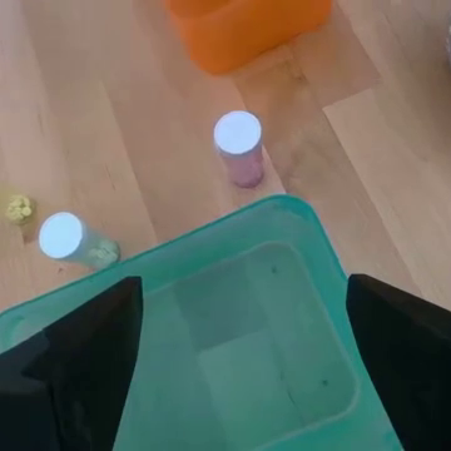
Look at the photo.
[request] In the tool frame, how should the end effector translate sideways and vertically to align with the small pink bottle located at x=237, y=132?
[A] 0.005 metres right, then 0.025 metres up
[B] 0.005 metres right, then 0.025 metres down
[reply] A
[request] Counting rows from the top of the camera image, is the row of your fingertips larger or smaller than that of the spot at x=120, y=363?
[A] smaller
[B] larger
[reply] A
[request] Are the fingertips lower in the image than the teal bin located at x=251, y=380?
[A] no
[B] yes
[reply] A
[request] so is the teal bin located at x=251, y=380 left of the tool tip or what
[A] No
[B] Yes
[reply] A
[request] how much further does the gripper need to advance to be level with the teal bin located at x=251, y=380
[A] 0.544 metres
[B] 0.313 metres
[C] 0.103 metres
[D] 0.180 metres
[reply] C
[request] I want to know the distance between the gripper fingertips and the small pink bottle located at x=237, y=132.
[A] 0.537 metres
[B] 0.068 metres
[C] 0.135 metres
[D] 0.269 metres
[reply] C
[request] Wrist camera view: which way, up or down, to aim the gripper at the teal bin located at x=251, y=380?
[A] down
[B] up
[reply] A
